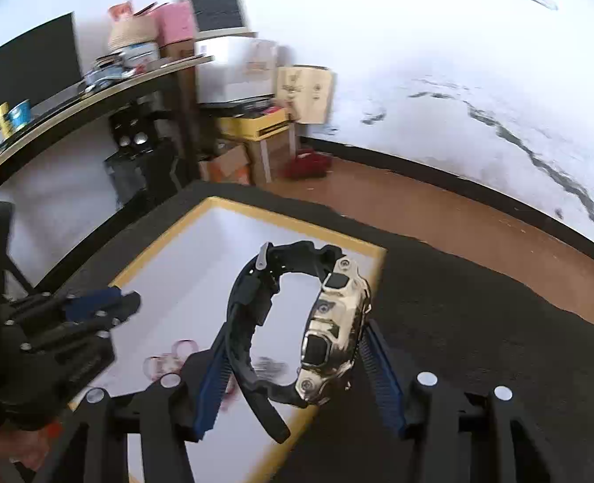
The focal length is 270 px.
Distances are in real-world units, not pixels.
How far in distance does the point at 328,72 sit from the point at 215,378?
1575 mm

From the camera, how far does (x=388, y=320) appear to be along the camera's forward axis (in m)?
0.328

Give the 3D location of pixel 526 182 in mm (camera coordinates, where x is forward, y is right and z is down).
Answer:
(1038, 1236, -352)

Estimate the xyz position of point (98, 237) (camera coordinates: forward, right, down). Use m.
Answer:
(1.146, -1.050, -0.043)

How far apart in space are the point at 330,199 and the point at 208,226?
3.345 feet

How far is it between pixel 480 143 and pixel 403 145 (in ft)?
1.480

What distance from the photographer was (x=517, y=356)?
0.256 meters

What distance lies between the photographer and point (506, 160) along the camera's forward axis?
3.489 feet

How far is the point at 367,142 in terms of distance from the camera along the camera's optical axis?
1509mm

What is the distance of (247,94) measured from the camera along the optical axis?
4.090ft

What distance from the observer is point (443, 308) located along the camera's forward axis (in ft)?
1.089

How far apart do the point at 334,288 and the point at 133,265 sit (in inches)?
11.04

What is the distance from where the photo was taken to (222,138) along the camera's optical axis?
1.371 m

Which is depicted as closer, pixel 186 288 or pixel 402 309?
pixel 402 309

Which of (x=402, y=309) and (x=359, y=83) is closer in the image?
(x=402, y=309)

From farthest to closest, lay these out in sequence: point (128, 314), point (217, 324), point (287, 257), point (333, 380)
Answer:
point (217, 324)
point (128, 314)
point (287, 257)
point (333, 380)

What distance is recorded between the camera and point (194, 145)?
93.6 centimetres

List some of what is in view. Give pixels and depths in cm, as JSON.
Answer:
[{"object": "gold case", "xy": [334, 325], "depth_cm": 8.5}, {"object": "wooden floor", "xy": [453, 210], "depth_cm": 123.1}]
